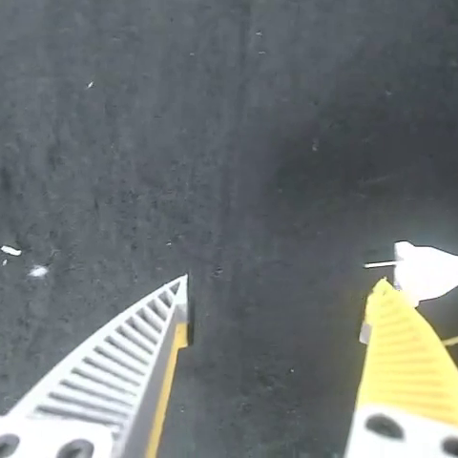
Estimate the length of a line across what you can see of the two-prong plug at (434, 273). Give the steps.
Physical span ≈ 2.0 cm
Opposite edges: (430, 299), (438, 249)
Apparent span = √((438 − 430)² + (299 − 249)²) = 51 px
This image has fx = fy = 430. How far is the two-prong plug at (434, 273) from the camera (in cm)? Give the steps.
Depth = focal length × physical span / apparent span = 430 × 2.0 / 51 = 16.9 cm
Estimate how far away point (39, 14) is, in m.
0.14
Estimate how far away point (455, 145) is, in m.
0.15
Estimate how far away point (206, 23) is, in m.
0.14
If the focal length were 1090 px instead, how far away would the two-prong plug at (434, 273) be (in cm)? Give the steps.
Depth = focal length × physical span / apparent span = 1090 × 2.0 / 51 = 42.7 cm
